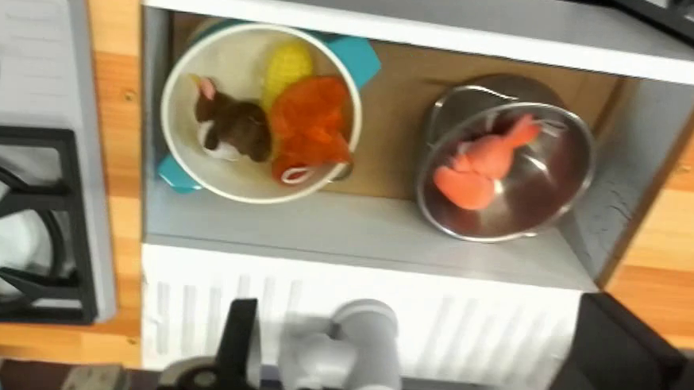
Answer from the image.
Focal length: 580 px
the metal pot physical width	119 mm.
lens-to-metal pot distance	376 mm.
